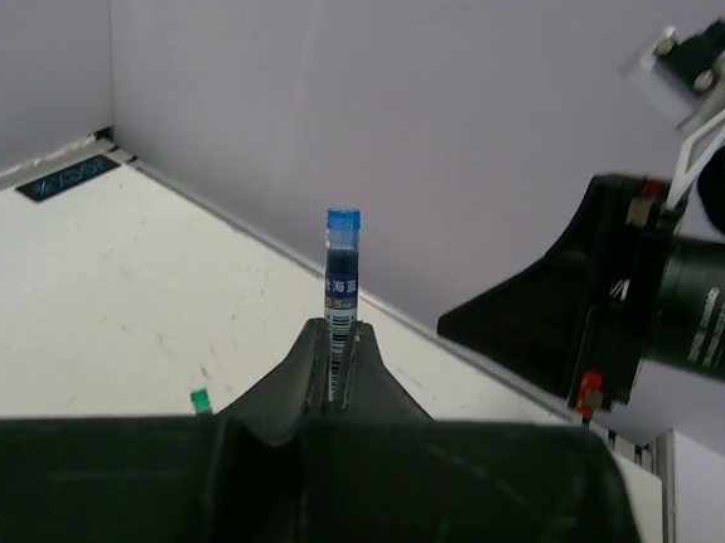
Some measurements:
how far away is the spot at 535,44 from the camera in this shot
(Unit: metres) Roughly 0.389m.
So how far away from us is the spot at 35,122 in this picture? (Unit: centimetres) That's 53.6cm.
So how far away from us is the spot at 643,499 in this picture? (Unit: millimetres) 446mm.
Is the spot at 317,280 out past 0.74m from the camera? no
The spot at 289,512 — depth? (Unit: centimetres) The camera is 5.7cm from the spot at 289,512.
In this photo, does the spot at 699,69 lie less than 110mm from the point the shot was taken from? no
